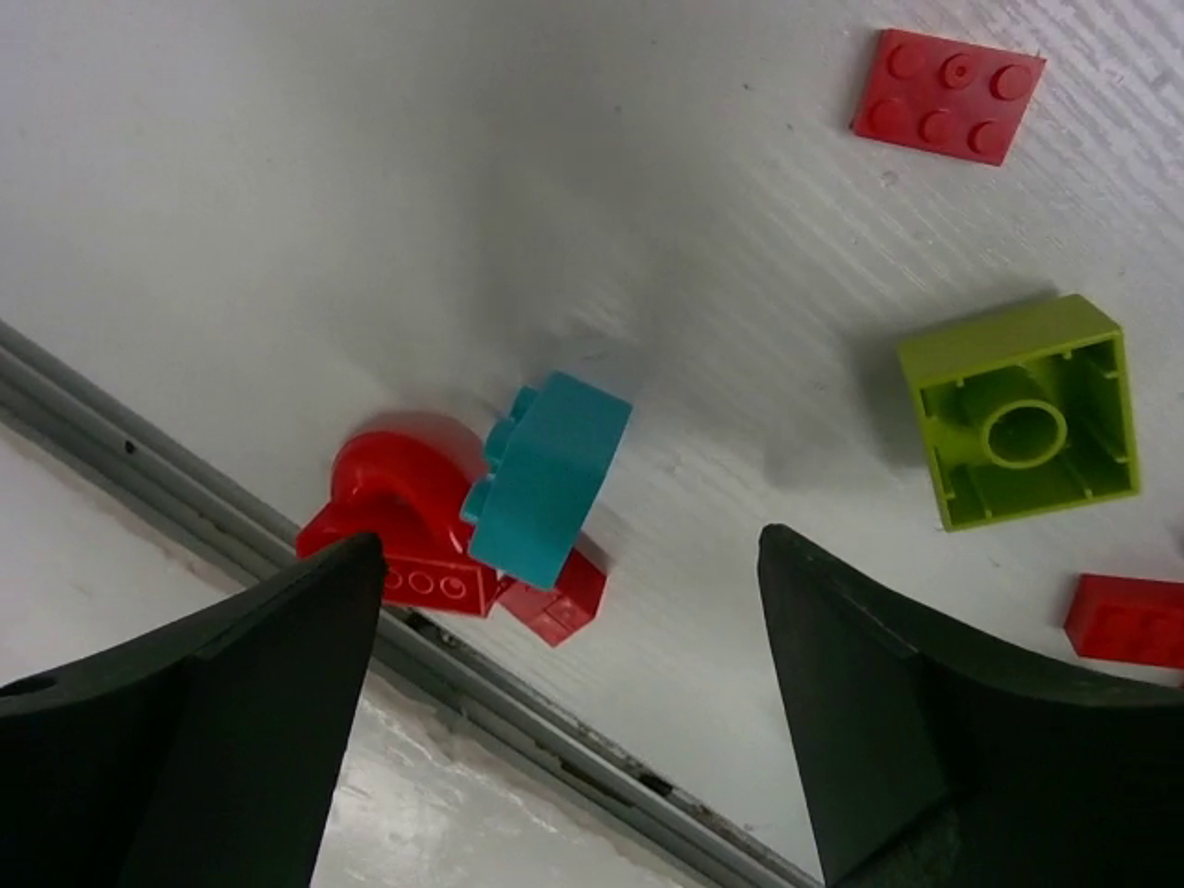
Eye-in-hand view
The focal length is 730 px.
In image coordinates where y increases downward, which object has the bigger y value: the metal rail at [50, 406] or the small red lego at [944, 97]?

the metal rail

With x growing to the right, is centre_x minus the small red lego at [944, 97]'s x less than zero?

yes

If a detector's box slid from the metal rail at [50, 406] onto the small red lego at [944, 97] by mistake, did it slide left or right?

right

